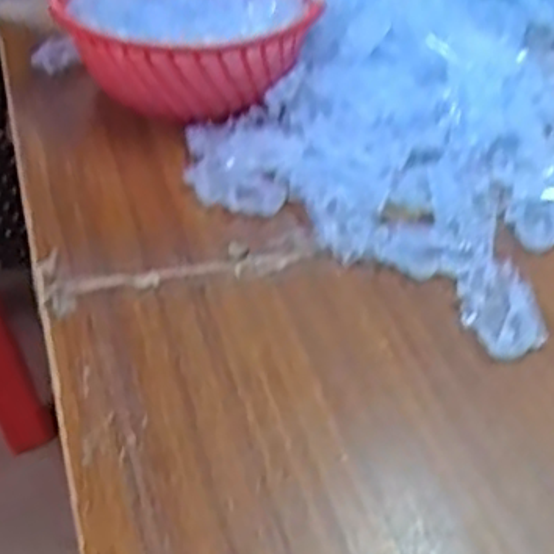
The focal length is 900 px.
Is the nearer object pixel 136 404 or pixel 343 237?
pixel 136 404

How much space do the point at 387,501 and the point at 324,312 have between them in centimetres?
13.0

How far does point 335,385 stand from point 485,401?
79 millimetres

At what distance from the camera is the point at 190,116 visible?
0.646 m

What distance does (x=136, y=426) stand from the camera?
0.453 meters

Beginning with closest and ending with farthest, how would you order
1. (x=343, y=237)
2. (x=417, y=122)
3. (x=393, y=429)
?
(x=393, y=429)
(x=343, y=237)
(x=417, y=122)

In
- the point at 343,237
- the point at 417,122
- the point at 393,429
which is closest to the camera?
the point at 393,429

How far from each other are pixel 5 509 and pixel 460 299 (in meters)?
0.862

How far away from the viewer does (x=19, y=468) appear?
119.2cm

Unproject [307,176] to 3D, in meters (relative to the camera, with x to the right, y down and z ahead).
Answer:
(0.020, -0.065, 0.587)

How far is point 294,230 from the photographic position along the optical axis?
578 mm

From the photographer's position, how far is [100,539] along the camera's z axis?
15.64 inches

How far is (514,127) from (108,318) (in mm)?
303

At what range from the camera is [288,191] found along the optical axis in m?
0.594

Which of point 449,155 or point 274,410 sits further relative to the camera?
point 449,155

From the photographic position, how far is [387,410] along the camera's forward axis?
46.4 centimetres

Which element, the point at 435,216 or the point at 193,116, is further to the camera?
the point at 193,116

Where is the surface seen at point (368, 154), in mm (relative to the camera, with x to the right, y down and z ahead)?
(60, -81, 597)

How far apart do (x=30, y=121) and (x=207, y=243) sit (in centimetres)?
19.3

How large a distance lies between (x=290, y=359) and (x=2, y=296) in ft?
3.121

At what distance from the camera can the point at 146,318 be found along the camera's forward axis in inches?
20.24

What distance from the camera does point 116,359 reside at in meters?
0.485

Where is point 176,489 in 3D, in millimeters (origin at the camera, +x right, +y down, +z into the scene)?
(-49, 102, 428)
